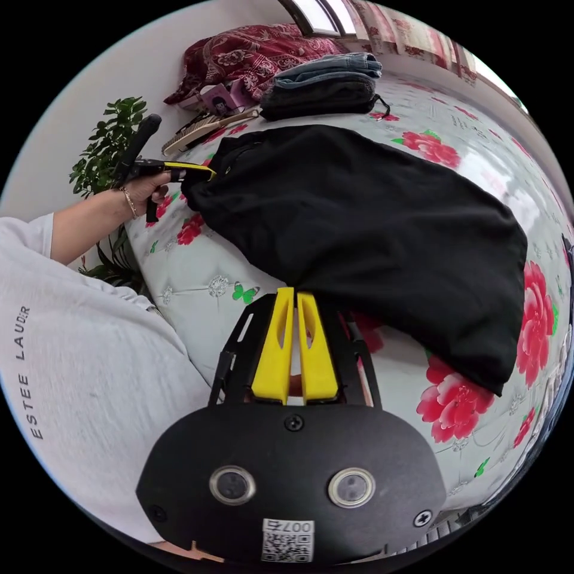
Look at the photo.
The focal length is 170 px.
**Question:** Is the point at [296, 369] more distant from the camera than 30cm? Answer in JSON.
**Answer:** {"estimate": false}

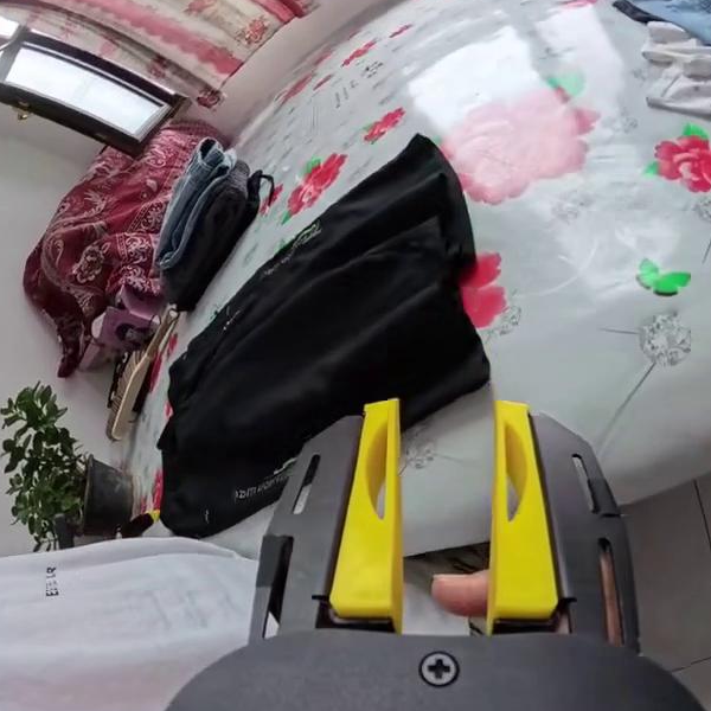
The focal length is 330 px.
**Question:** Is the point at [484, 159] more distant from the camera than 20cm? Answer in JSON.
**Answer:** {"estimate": true}

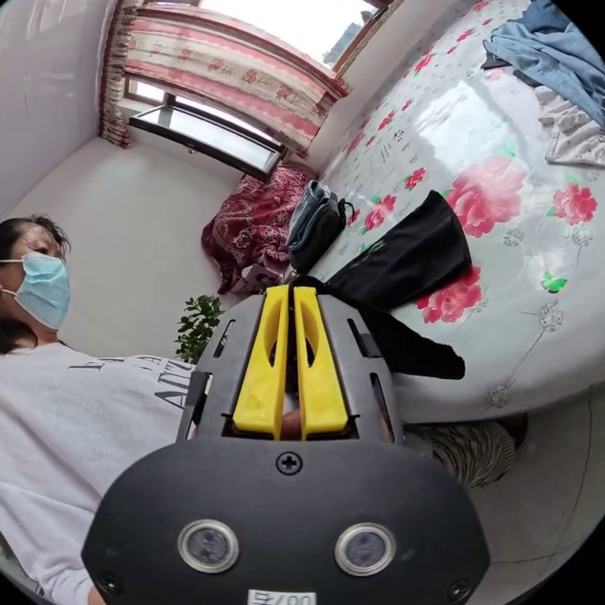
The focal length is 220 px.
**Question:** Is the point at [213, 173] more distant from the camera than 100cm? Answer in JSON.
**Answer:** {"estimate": true}

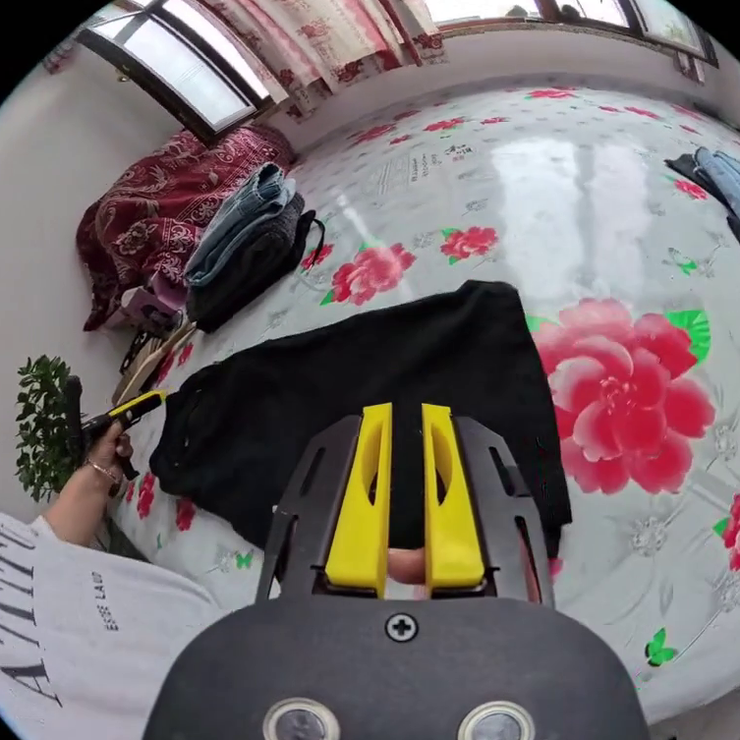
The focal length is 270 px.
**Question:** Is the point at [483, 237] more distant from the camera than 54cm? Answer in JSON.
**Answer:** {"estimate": false}

